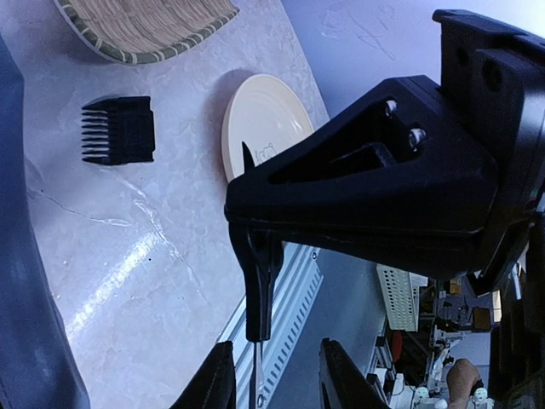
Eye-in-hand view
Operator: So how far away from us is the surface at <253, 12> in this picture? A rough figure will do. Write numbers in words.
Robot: three hundred seventy-seven millimetres
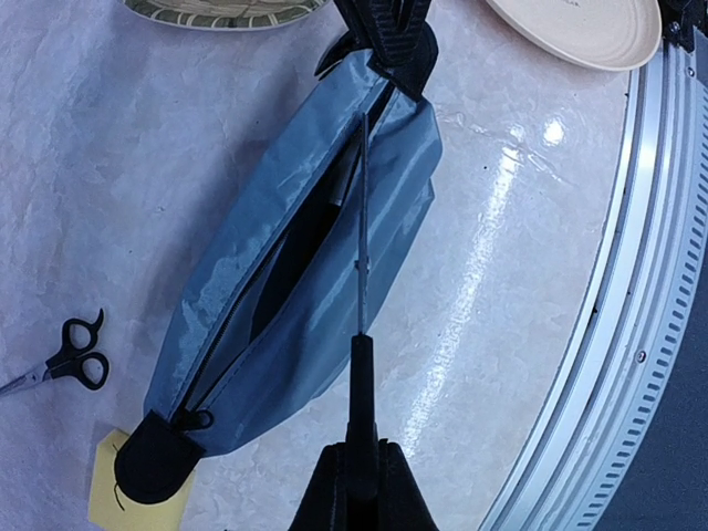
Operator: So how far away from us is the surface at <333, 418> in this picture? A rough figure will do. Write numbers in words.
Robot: two hundred forty-eight millimetres
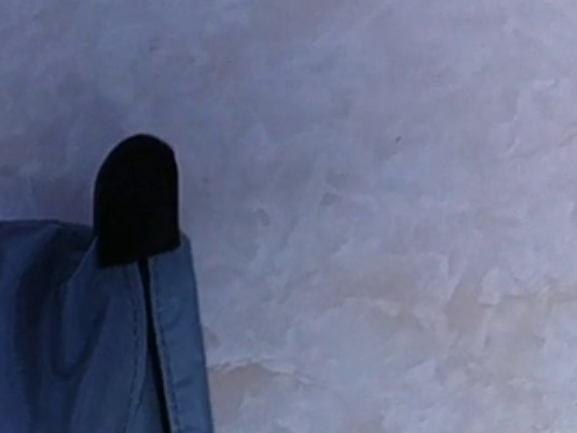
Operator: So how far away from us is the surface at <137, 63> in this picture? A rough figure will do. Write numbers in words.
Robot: two hundred twenty-seven millimetres
